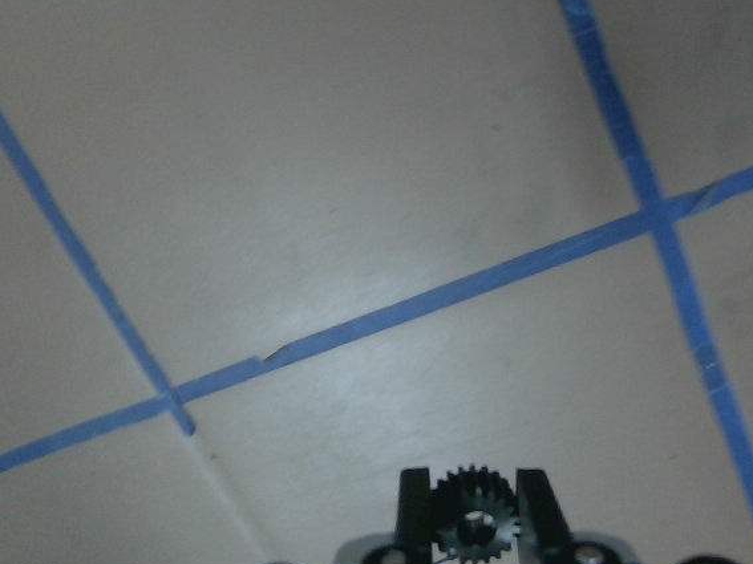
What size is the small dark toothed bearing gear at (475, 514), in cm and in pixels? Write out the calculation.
True span ≈ 2.3 cm
Edge pixels: (470, 466), (480, 560)
Apparent span = √((480 - 470)² + (560 - 466)²) = 95 px
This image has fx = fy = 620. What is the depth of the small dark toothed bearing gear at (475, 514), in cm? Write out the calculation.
Distance from the camera = focal length × true span / apparent span = 620 × 2.3 / 95 = 15.0 cm
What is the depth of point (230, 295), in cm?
28.7
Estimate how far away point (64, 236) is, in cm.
28.7
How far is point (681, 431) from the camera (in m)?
0.282
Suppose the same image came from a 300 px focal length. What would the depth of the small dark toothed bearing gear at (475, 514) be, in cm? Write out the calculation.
Distance from the camera = focal length × true span / apparent span = 300 × 2.3 / 95 = 7.3 cm
